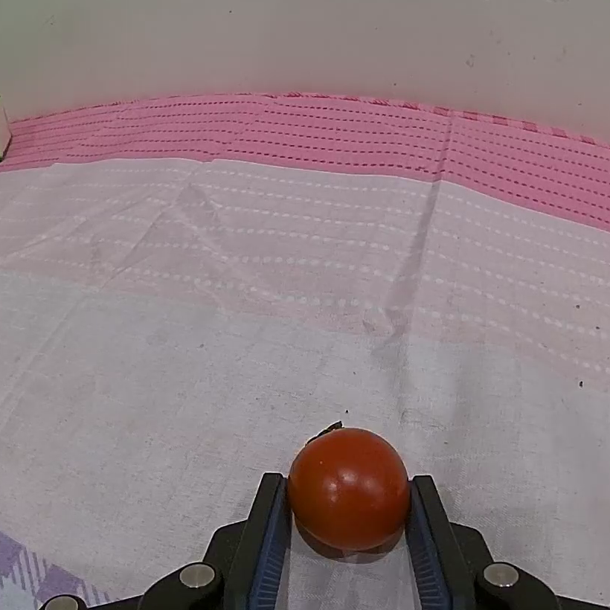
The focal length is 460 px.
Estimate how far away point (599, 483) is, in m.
0.130
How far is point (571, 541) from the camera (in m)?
0.117
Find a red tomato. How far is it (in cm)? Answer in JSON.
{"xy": [349, 482], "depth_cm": 10.2}
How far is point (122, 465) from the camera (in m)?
0.132
